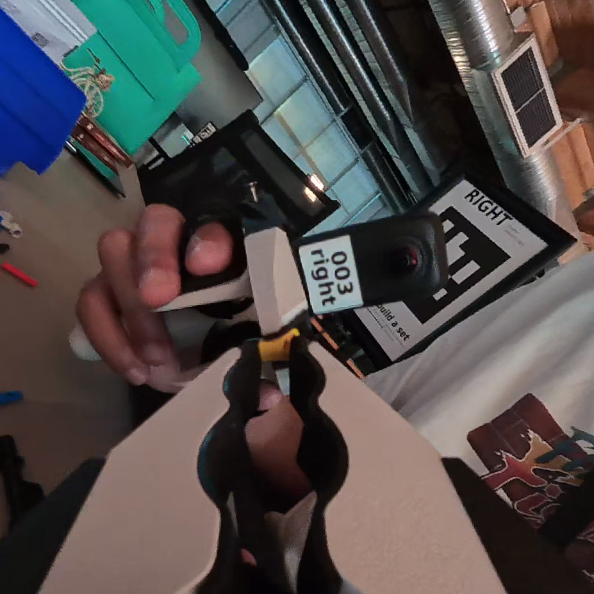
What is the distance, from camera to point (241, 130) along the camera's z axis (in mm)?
1558

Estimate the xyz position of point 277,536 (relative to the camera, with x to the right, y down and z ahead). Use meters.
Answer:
(-0.013, 0.160, 0.316)

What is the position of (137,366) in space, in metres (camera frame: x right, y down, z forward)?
(-0.077, 0.036, 0.246)

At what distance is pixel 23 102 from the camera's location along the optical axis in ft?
1.406

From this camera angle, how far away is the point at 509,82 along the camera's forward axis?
3.900 metres

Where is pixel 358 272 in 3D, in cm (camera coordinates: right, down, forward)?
(3.4, -1.0, 29.7)

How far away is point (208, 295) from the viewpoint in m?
0.191

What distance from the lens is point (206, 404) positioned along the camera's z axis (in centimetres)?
10.7

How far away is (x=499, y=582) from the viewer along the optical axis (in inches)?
2.62

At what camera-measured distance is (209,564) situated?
6.7cm

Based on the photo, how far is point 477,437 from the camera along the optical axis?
1.011ft

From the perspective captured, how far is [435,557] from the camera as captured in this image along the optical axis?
70mm

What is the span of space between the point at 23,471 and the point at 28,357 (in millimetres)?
89
